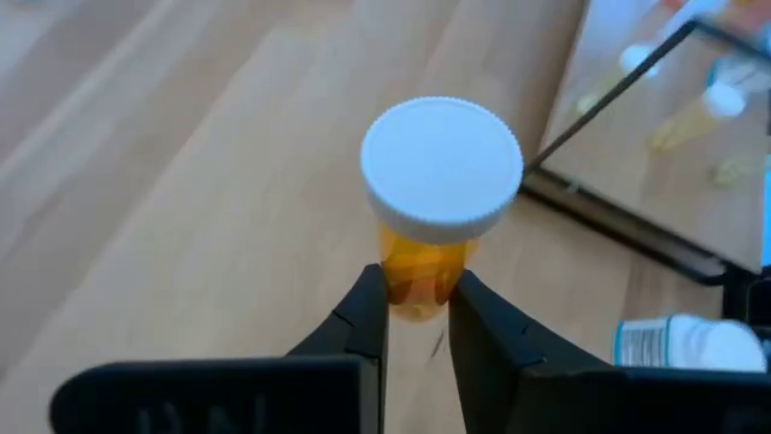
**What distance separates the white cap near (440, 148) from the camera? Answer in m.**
about 0.072m

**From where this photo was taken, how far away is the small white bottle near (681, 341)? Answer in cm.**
about 24.6cm

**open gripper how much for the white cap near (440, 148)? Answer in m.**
about 0.029m

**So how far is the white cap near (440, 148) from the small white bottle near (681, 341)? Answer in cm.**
about 26.5cm

